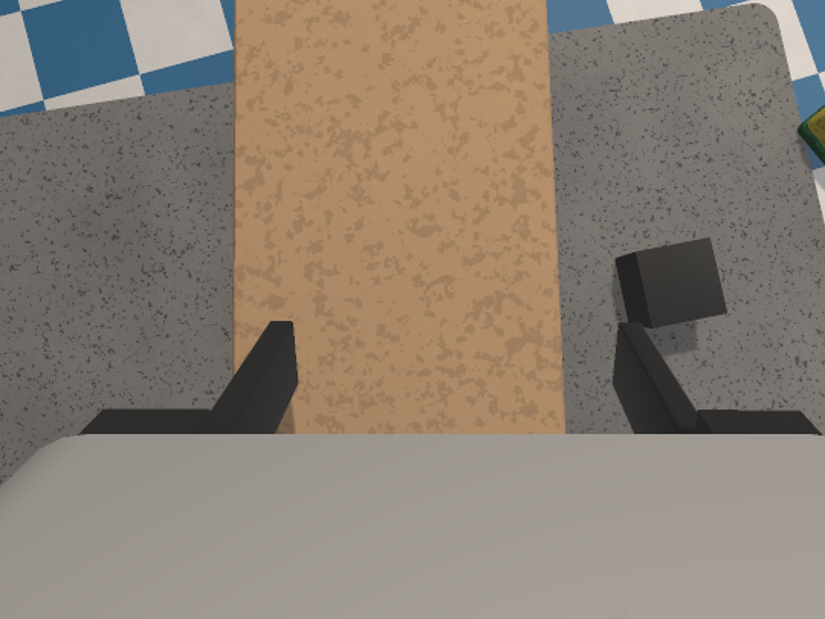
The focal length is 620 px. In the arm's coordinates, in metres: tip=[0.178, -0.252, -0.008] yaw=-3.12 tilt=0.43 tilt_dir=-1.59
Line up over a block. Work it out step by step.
Block: at (671, 283)
Spot straight below the gripper: (454, 346)
Gap right in the image: about 0.072 m
Gap up in the image: about 0.018 m
Image right, in the arm's axes = (cos(yaw), sin(yaw)) = (cos(-3.12), sin(-3.12)) = (-1.000, -0.022)
Image up, in the arm's axes = (-sin(yaw), cos(yaw)) = (0.022, -1.000)
Move = gap right * image right + gap up * image up = 0.072 * (-1.000, -0.022) + 0.018 * (0.022, -1.000) = (-0.072, -0.020) m
New position = tip + move = (0.178, -0.252) + (-0.072, -0.020) = (0.106, -0.272) m
Distance to move = sqrt((-0.072)^2 + (-0.020)^2) = 0.075 m
Lined up to begin with (within 0.02 m)? 0.075 >= 0.02, so no
